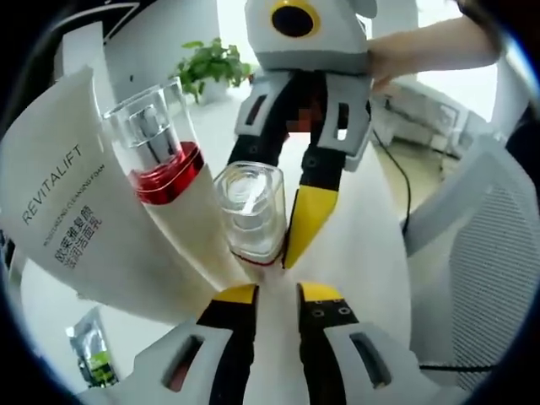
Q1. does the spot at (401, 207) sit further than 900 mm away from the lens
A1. Yes

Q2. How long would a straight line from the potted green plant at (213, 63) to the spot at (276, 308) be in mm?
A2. 825 mm

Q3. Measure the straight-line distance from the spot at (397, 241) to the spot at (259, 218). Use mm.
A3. 188 mm

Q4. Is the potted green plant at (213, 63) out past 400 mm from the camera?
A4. Yes

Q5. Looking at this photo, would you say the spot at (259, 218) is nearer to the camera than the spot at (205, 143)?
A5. Yes

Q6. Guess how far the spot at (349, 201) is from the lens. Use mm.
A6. 223 mm

